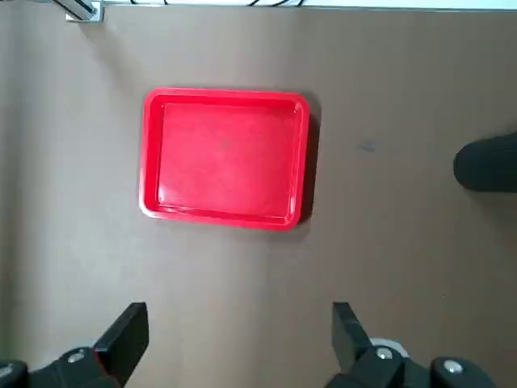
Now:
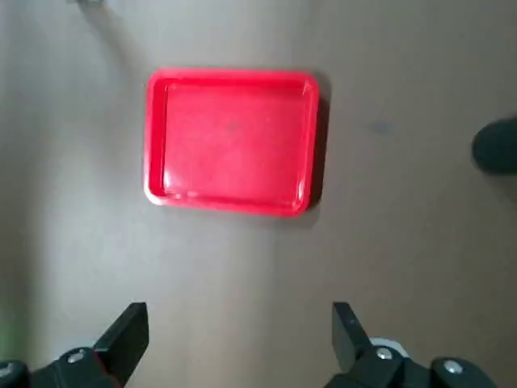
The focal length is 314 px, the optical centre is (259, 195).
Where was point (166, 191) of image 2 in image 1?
[161, 204]
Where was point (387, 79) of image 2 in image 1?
[373, 101]
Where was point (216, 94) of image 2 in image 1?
[211, 112]
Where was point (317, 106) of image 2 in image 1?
[308, 125]
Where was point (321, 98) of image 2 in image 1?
[312, 117]
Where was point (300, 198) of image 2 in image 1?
[292, 212]
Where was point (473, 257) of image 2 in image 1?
[457, 270]
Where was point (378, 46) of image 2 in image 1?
[365, 70]
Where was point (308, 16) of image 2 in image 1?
[300, 41]
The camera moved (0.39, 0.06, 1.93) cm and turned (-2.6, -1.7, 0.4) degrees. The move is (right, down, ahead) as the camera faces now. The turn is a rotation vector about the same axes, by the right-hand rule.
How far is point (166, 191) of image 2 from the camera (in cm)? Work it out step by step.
In image 1: (161, 204)
Lens distortion: small
Without the rotation = (161, 204) rotated by (2.6, 1.7, -0.4) degrees = (171, 190)
Shift in x = 171 − 166 = 5 px, too small to triangulate
Depth ≈ 65.5 cm
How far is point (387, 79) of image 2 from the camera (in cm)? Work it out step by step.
In image 1: (373, 101)
Lens distortion: small
Without the rotation = (373, 101) rotated by (2.6, 1.7, -0.4) degrees = (385, 83)
Shift in y = 83 − 79 = 4 px, too small to triangulate
Depth ≈ 56.8 cm
